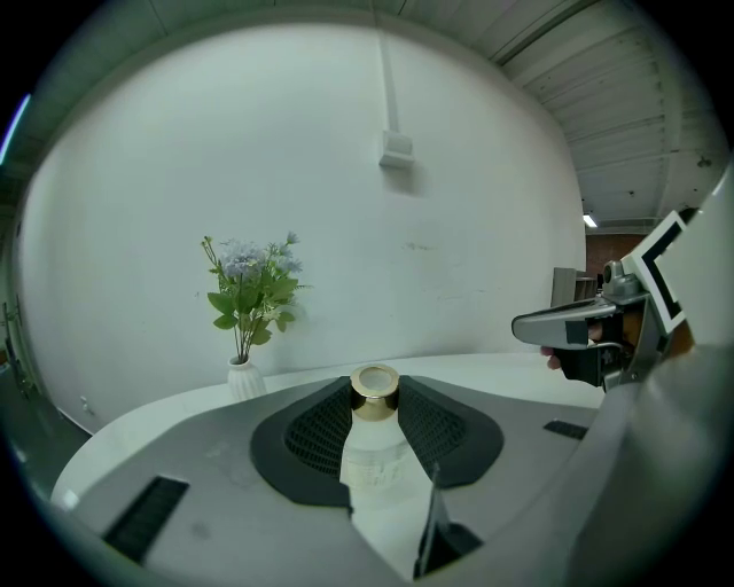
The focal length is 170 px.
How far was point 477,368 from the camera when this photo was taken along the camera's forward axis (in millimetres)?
381

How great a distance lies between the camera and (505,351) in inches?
23.91

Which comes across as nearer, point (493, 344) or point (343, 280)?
point (343, 280)

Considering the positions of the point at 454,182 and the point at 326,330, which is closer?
the point at 326,330

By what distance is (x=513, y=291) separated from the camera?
579mm

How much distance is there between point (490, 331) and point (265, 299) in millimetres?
700

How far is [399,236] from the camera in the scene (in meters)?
0.428

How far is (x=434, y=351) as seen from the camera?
499mm

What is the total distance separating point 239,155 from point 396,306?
0.555 meters

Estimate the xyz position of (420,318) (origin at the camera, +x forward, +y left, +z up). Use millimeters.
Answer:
(472, -142, -71)

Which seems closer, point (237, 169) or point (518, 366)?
point (237, 169)

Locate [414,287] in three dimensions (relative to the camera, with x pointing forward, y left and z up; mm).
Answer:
(456, -121, 16)

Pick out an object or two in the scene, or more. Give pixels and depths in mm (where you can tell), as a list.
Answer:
- small container [375, 441]
- gold cap [375, 388]: 97 mm
- vase [246, 373]: 212 mm

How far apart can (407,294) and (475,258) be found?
0.886 feet

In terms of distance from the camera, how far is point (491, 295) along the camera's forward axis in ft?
1.779

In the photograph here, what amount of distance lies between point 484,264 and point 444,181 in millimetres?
297

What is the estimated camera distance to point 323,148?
345 mm

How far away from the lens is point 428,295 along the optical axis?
47.0 centimetres
